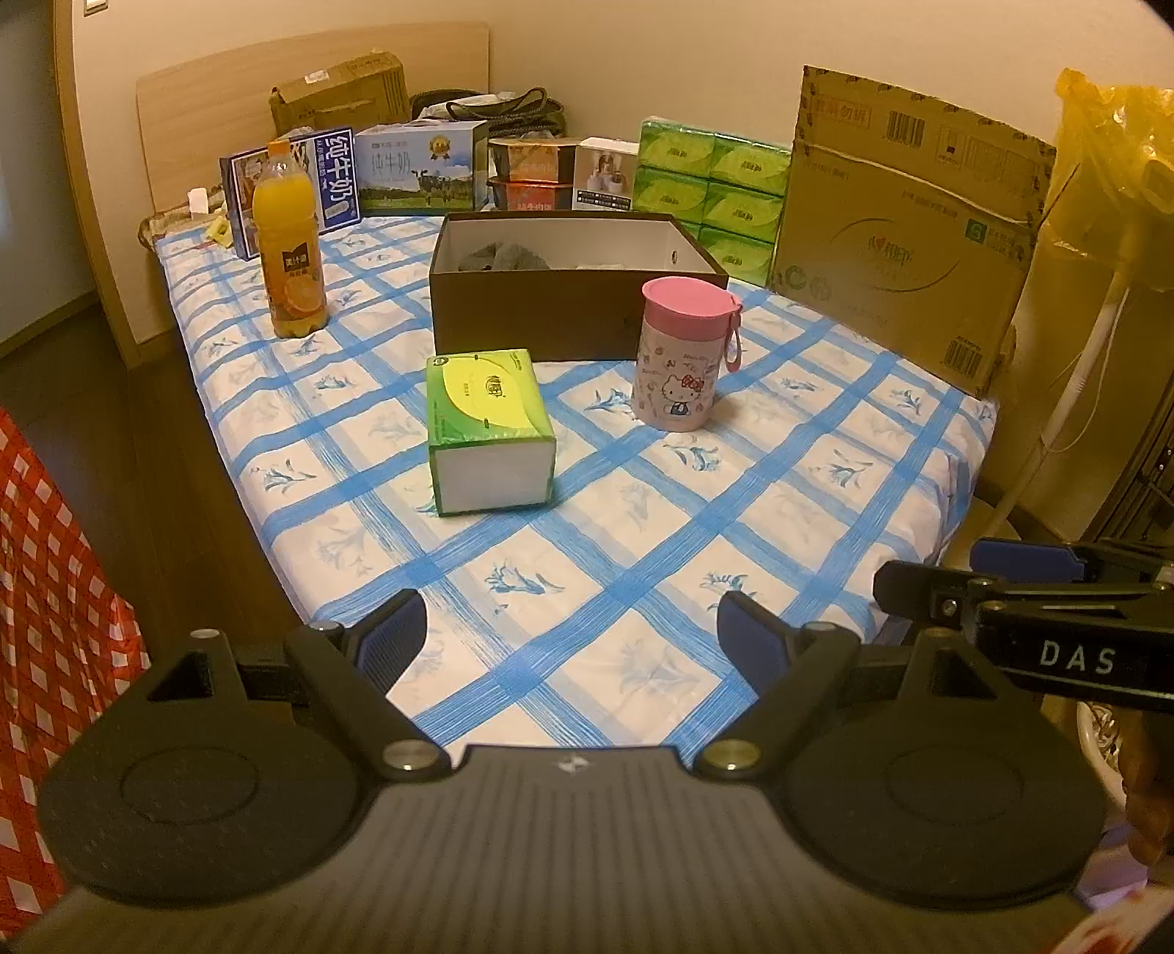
In the real world, how wide is the green tissue pack seen at (491, 435)? Reply in plain English.

Somewhere near 3.8 inches.

Of the two, the pink Hello Kitty cup and the brown box seen at (365, 91), which one is farther back? Reply in plain English.

I think the brown box.

Tell me which of the large cardboard box seen at (915, 200) and the green tissue pack seen at (491, 435) is more distant from the lens. Reply in plain English.

I'd go with the large cardboard box.

Measure the brown box seen at (365, 91) to the green tissue pack seen at (491, 435), straight line. Reply in plain English.

Roughly 62.7 inches in a straight line.

